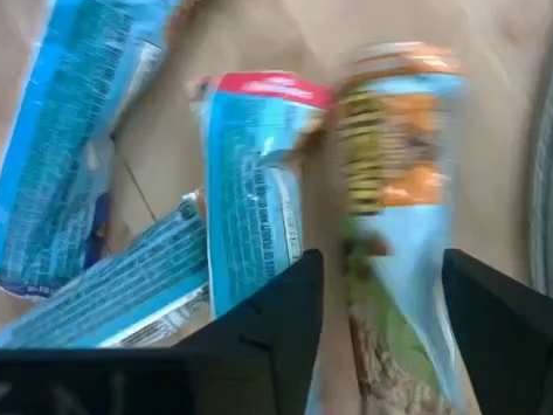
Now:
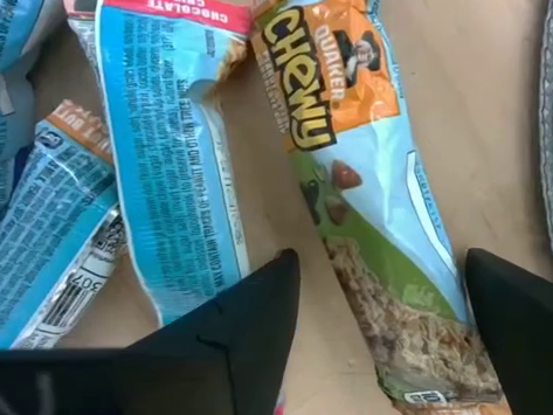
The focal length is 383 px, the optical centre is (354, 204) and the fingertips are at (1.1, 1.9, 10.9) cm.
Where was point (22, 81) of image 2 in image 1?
[107, 140]
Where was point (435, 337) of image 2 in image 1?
[419, 401]
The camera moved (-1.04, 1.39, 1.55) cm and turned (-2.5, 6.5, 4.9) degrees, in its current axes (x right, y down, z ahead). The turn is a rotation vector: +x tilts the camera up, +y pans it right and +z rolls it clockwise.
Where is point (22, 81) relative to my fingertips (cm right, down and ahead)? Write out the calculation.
Match in image 1: (107, 140)
Lens distortion: small
With the camera's turn undone = (107, 140) rotated by (2.5, -6.5, -4.9) degrees = (32, 142)
Disparity in y = 142 − 81 = 61 px
Pixels from centre = 142 − 204 = -62 px
Depth = (focal length × move down − pixels from centre × move ahead) ÷ disparity = (383 × 1.39 − (-62) × 1.55) ÷ 61 = (532.37 − (-96.1)) ÷ 61 = 628.47 ÷ 61 = 10.3 cm
Right of the camera ≈ -9.1 cm
Down from the camera ≈ -3.4 cm
Offset = (right, down, depth) − fingertips = (-9.1, -3.4, 10.3) − (1.1, 1.9, 10.9) = (-10.2, -5.3, -0.6) cm
Between the fingers? no
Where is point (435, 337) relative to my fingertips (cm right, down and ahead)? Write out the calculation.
Match in image 1: (419, 401)
Lens distortion: small
With the camera's turn undone = (419, 401) rotated by (2.5, -6.5, -4.9) degrees = (389, 373)
Disparity in x = 389 − 435 = -46 px
Pixels from centre = 389 − 354 = 35 px
Depth = (focal length × move right − pixels from centre × move ahead) ÷ disparity = (383 × (-1.04) − 35 × 1.55) ÷ (-46) = (-398.32 − 54.25) ÷ (-46) = -452.57 ÷ (-46) = 9.8 cm
Right of the camera = (x − centre x) × depth ÷ focal length = (435 − 354) × 9.8 ÷ 383 = 2.1 cm
Down from the camera = (y − centre y) × depth ÷ focal length = (337 − 204) × 9.8 ÷ 383 = 3.4 cm
Offset = (right, down, depth) − fingertips = (2.1, 3.4, 9.8) − (1.1, 1.9, 10.9) = (1.0, 1.5, -1.1) cm
Between the fingers? maybe
